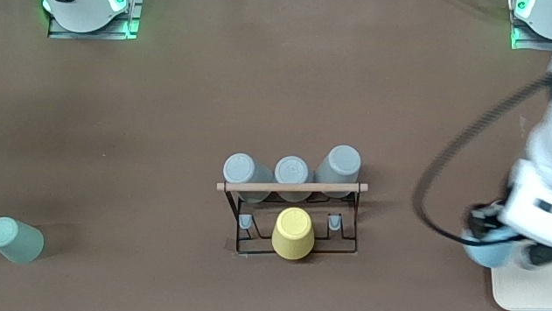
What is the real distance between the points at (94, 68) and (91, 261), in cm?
43.9
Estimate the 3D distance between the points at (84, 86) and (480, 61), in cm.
85.8
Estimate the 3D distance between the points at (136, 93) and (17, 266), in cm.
42.9
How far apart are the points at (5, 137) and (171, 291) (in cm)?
49.7
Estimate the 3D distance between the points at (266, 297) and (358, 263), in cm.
18.8
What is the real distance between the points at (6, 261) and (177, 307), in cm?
34.4
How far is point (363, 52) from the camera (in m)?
1.243
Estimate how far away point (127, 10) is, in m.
1.294
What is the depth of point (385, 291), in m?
1.082
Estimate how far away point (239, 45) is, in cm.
125.8
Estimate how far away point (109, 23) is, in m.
1.287
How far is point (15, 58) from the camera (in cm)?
125.1
